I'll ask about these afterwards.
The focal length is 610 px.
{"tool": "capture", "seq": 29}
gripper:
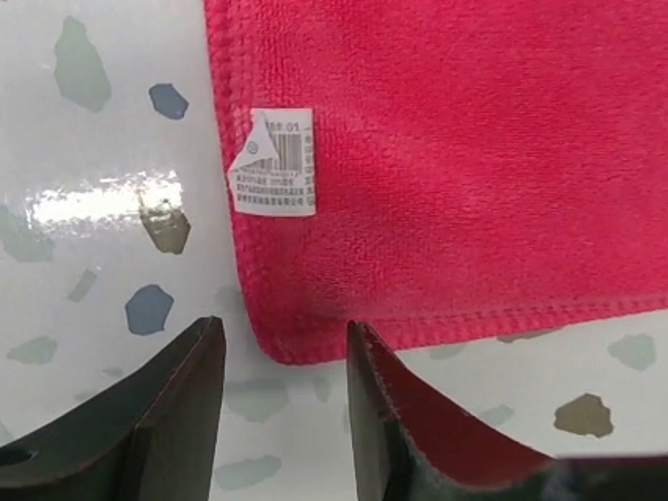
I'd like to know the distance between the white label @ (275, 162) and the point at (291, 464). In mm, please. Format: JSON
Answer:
{"estimate_mm": 94}
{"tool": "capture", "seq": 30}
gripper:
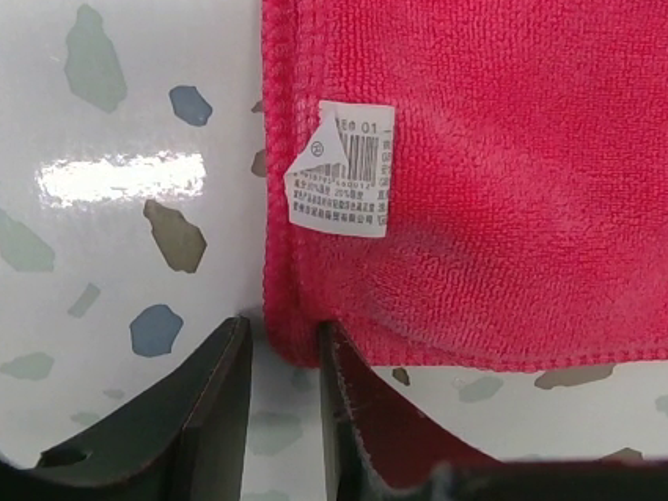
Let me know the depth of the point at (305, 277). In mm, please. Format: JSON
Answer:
{"estimate_mm": 140}
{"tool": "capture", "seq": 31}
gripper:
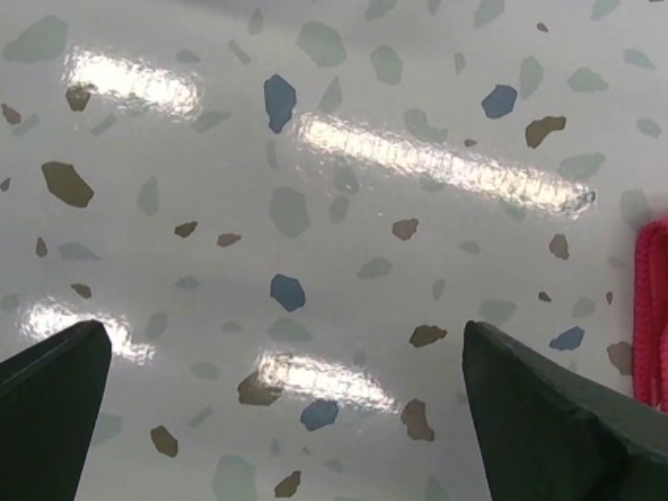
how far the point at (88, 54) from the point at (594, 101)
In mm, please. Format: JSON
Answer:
{"estimate_mm": 201}
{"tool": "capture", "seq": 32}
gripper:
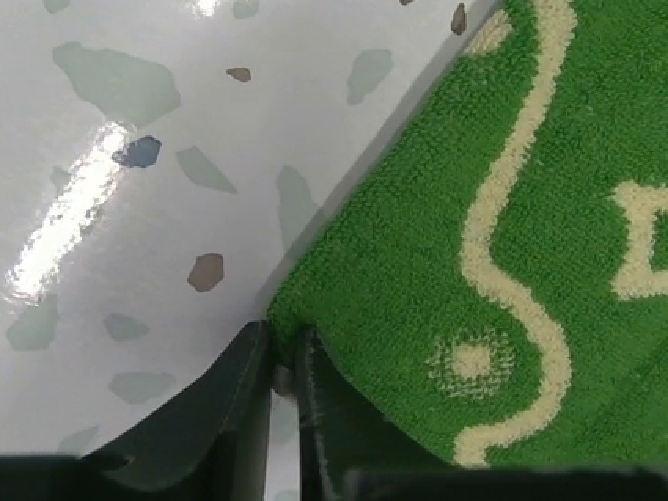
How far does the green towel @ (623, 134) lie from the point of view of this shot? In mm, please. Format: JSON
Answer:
{"estimate_mm": 143}
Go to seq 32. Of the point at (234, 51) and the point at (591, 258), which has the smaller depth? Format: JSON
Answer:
{"estimate": "point at (234, 51)"}
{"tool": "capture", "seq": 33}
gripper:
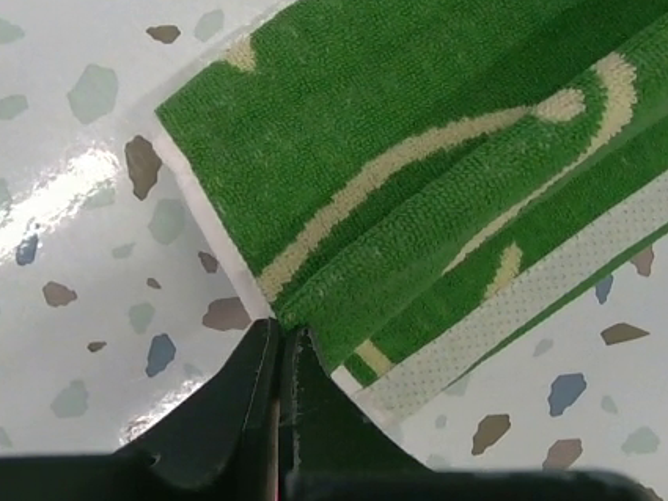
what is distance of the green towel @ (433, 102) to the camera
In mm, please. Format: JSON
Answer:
{"estimate_mm": 199}
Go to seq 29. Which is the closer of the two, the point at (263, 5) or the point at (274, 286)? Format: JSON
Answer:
{"estimate": "point at (263, 5)"}
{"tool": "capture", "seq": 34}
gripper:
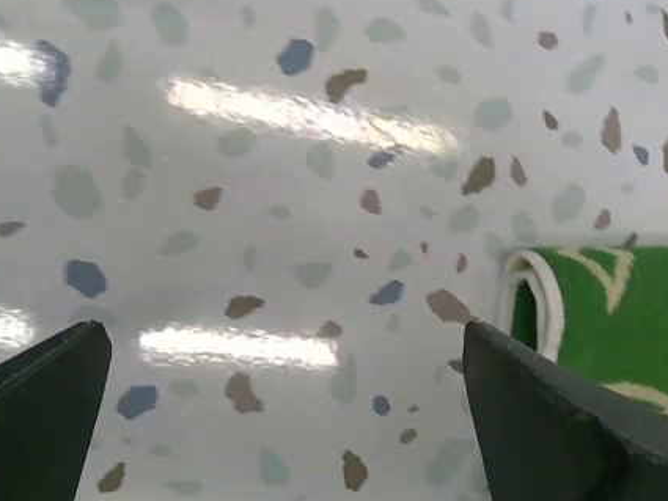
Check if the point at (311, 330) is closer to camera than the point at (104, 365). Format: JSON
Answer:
{"estimate": false}
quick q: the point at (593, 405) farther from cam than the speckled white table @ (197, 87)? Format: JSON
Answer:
{"estimate": false}
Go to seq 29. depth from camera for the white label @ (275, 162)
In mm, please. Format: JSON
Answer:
{"estimate_mm": 148}
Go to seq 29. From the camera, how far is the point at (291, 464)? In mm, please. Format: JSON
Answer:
{"estimate_mm": 187}
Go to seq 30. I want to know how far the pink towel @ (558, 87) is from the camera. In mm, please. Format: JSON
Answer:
{"estimate_mm": 127}
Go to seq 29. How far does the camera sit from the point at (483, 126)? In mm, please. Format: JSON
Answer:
{"estimate_mm": 150}
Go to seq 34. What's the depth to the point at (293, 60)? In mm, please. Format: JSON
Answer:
{"estimate_mm": 234}
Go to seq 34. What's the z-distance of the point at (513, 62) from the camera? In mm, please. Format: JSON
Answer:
{"estimate_mm": 266}
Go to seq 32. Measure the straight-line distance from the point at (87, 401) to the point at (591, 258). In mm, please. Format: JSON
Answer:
{"estimate_mm": 130}
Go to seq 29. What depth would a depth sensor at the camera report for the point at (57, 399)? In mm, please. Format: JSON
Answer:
{"estimate_mm": 173}
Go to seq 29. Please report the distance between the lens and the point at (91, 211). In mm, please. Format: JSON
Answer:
{"estimate_mm": 154}
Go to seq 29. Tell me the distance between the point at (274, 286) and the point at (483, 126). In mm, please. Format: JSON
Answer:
{"estimate_mm": 67}
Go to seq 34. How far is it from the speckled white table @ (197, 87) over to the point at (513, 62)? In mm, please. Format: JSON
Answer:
{"estimate_mm": 137}
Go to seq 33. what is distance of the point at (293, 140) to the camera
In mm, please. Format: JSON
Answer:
{"estimate_mm": 197}
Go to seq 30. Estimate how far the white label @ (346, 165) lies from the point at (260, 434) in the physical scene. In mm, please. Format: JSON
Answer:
{"estimate_mm": 79}
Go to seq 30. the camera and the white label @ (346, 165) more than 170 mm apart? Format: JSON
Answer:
{"estimate": false}
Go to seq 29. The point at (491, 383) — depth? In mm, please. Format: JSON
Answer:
{"estimate_mm": 181}
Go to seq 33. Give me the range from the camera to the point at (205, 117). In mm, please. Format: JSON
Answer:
{"estimate_mm": 195}
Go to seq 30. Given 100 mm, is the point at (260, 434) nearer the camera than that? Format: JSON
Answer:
{"estimate": false}
